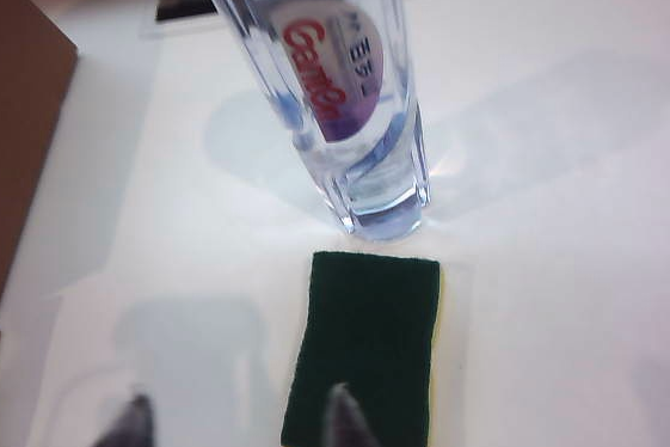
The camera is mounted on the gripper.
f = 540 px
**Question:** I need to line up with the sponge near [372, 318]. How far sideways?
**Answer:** Just about 46 millimetres to the right.

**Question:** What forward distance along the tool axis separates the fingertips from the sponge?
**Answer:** About 141 millimetres.

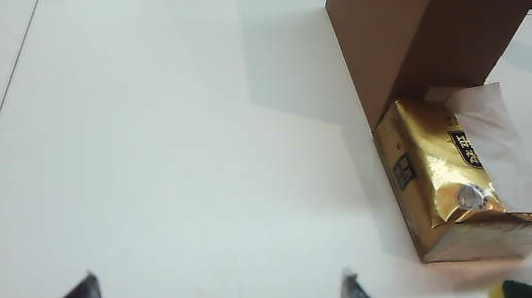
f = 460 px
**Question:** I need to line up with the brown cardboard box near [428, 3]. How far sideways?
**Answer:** Just about 137 millimetres to the right.

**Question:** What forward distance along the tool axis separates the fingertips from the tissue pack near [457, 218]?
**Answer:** About 201 millimetres.

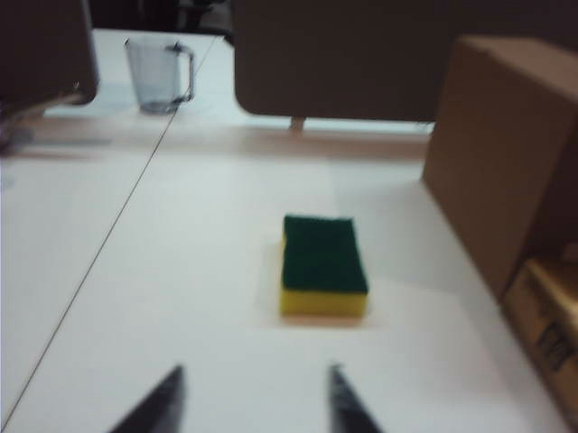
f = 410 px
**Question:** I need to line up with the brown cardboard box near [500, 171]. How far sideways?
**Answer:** Just about 185 millimetres to the right.

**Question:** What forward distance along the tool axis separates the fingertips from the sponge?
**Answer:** About 198 millimetres.

